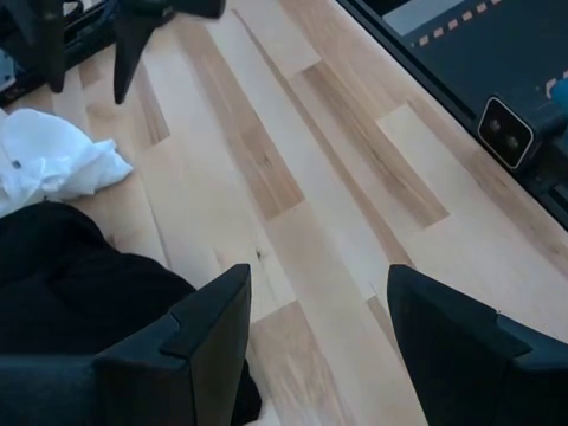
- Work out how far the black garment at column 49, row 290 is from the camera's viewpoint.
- About 25.1 cm.
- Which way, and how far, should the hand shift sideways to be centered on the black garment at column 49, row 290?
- About 16.8 cm to the left, I think.
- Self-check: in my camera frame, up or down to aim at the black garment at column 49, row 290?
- Head down to aim at the black garment at column 49, row 290.
